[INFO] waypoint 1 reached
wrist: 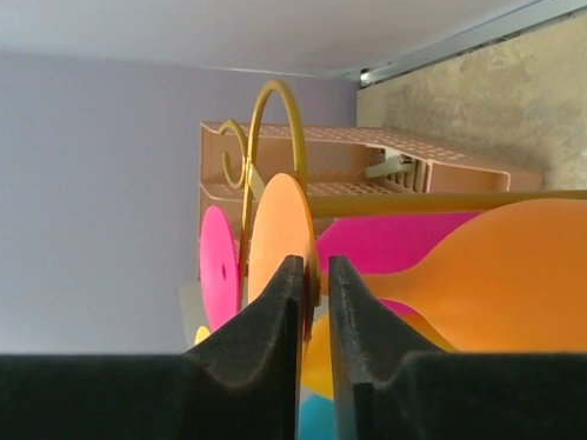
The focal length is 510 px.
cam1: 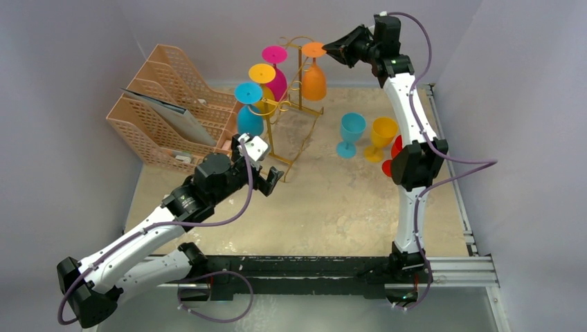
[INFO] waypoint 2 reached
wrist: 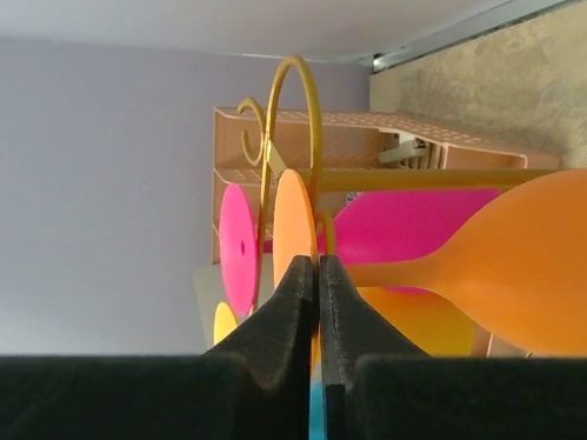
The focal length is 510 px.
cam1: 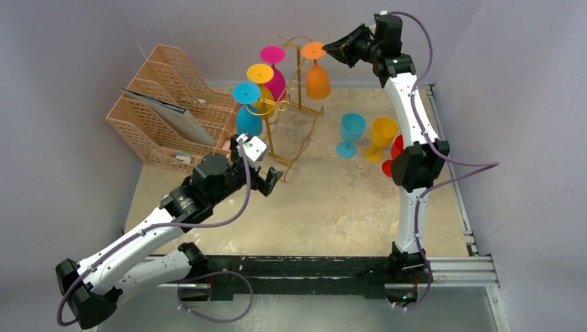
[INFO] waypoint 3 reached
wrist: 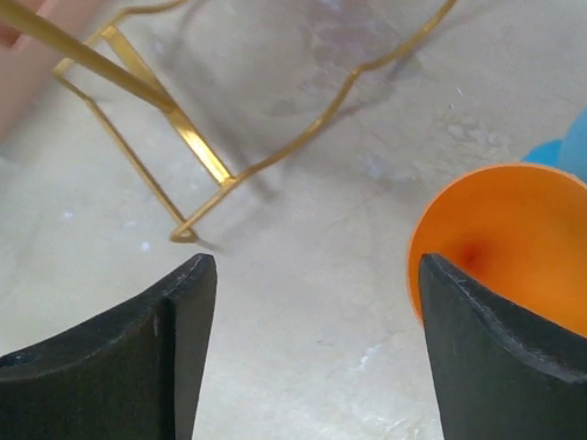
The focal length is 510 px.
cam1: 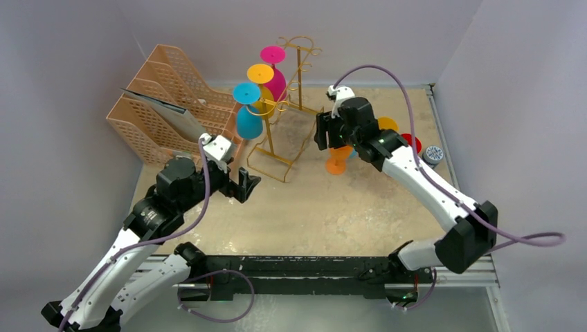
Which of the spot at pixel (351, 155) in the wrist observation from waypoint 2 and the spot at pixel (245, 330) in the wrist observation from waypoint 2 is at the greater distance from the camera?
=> The spot at pixel (351, 155) in the wrist observation from waypoint 2
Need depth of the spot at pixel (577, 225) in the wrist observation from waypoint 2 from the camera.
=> 0.166 m
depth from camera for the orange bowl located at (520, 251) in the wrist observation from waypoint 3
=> 0.270 m
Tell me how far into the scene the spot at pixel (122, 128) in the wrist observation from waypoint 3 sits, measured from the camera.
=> 0.409 m
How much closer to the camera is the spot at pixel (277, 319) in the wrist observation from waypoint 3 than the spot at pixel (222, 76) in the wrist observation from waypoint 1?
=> 0.419 m
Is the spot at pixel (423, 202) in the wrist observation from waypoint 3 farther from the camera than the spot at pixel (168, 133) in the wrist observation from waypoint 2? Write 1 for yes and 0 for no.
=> 0
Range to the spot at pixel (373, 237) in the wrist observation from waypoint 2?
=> 0.307 m
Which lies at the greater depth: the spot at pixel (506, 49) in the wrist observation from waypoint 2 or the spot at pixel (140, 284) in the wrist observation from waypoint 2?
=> The spot at pixel (140, 284) in the wrist observation from waypoint 2
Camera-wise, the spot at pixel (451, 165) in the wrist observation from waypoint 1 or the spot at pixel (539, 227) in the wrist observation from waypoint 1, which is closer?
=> The spot at pixel (539, 227) in the wrist observation from waypoint 1
